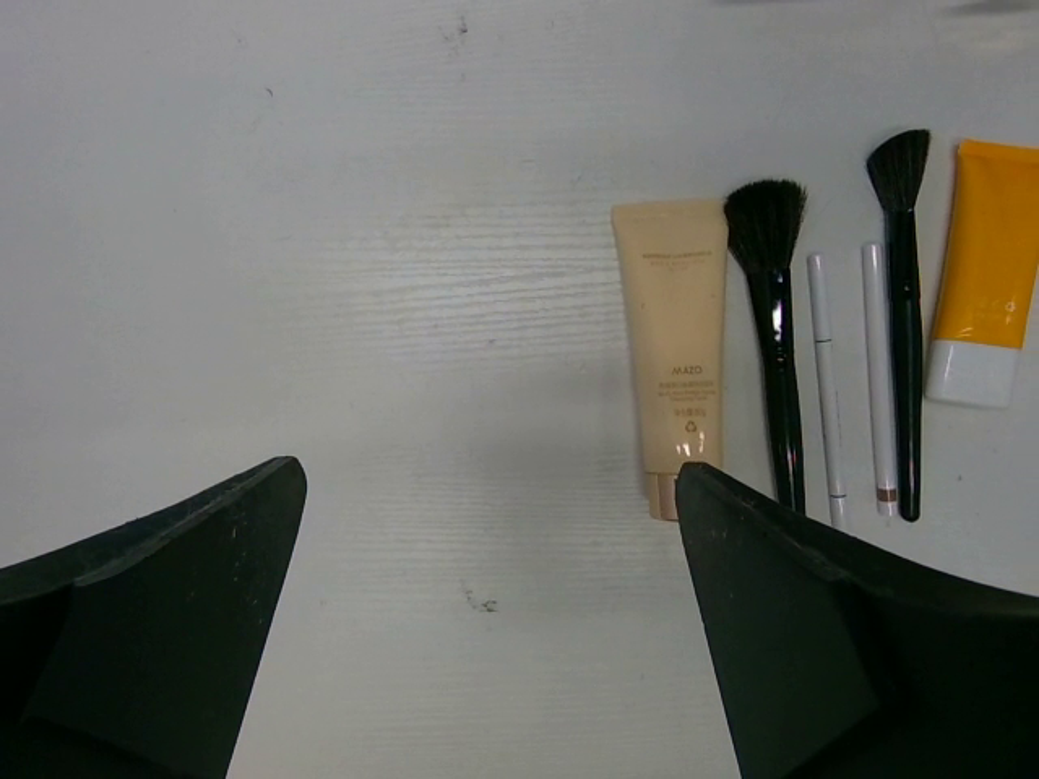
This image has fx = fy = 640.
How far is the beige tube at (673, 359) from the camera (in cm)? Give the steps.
Actual size ~ 3.9 cm
Opposite edges: (633, 364), (722, 353)
Apparent size = sqrt((722 - 633)**2 + (364 - 353)**2) = 90 px
Distance from the camera = focal length * actual size / apparent size = 640 * 3.9 / 90 = 27.7 cm
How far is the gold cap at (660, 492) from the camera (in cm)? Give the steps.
Actual size ~ 2.0 cm
Opposite edges: (660, 474), (662, 517)
Apparent size = sqrt((662 - 660)**2 + (517 - 474)**2) = 43 px
Distance from the camera = focal length * actual size / apparent size = 640 * 2.0 / 43 = 29.8 cm
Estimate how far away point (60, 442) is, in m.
0.317
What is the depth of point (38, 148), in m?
0.305
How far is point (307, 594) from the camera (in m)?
0.317
